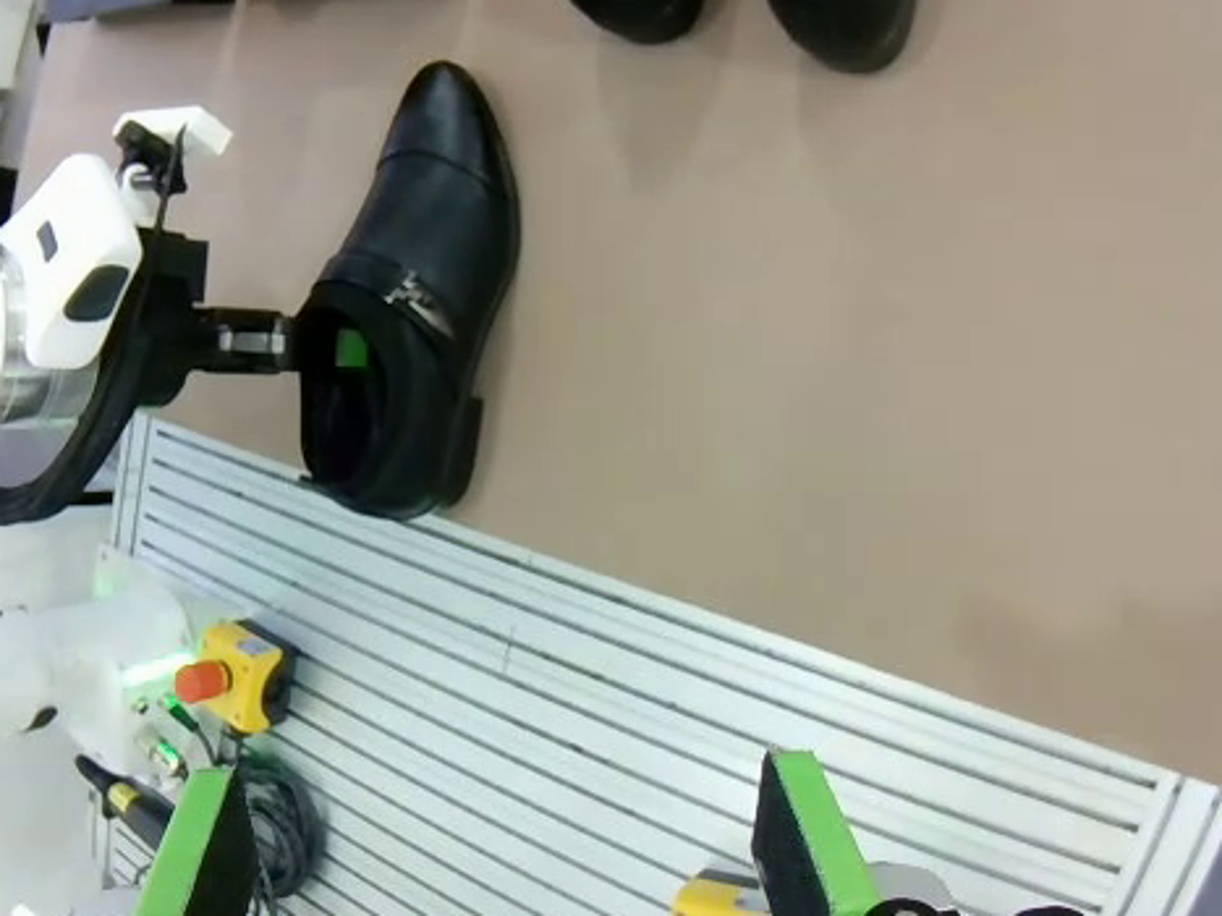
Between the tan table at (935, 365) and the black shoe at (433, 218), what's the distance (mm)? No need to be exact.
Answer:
279 millimeters
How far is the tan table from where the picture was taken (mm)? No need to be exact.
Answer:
420 millimeters
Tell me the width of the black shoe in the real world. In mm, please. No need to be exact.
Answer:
103 millimeters
